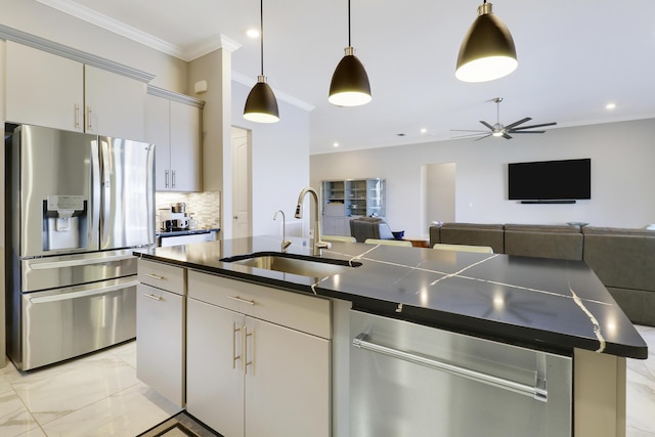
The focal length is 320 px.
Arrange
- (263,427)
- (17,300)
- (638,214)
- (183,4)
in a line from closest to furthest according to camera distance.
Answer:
(263,427) → (17,300) → (183,4) → (638,214)

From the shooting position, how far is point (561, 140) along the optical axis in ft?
22.6

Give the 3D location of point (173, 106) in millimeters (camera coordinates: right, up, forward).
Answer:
(-1632, 1182, 3395)

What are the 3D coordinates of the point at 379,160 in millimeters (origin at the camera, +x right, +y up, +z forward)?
(1472, 1661, 9125)

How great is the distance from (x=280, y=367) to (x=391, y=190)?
7.95 m

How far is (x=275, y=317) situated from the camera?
132 cm

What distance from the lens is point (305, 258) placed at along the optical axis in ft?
6.00

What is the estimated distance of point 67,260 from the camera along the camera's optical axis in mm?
2418

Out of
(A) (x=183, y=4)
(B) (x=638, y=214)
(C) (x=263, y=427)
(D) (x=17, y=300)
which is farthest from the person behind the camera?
(B) (x=638, y=214)

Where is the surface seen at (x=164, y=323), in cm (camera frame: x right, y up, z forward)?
(-92, -60, 181)

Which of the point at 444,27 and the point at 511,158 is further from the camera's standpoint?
the point at 511,158

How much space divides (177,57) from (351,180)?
5.98 metres

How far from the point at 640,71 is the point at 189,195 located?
5950mm

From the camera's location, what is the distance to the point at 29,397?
2.02 m

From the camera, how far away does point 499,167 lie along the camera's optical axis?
297 inches

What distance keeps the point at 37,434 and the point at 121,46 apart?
3231 mm

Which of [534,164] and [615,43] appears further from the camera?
[534,164]

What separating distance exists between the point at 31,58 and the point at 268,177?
2.78 meters

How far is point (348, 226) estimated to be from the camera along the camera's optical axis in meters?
8.98

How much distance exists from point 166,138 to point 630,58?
5.39m

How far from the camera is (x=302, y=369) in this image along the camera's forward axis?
1.24m

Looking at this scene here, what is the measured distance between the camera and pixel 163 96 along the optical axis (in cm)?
330

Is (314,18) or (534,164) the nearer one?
(314,18)
